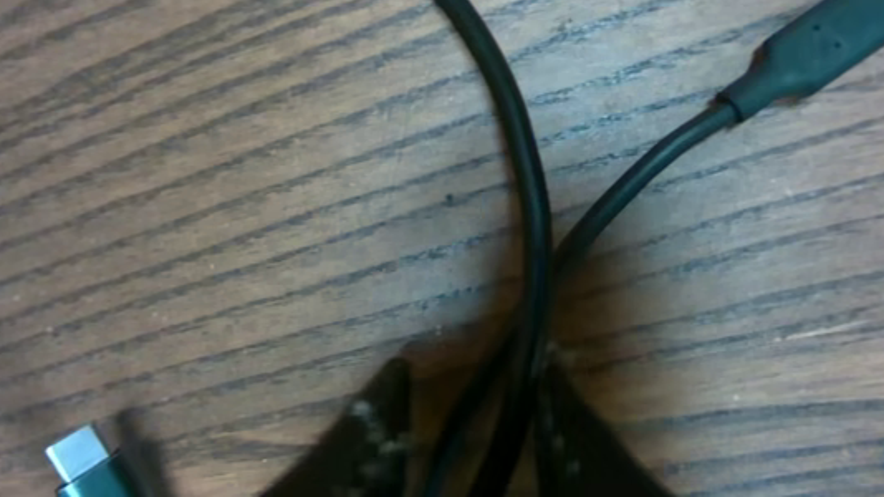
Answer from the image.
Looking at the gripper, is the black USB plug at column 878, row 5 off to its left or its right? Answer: right
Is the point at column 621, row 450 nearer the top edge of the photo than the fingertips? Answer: no
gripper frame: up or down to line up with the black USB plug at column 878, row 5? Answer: up
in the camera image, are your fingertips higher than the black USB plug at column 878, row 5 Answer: no
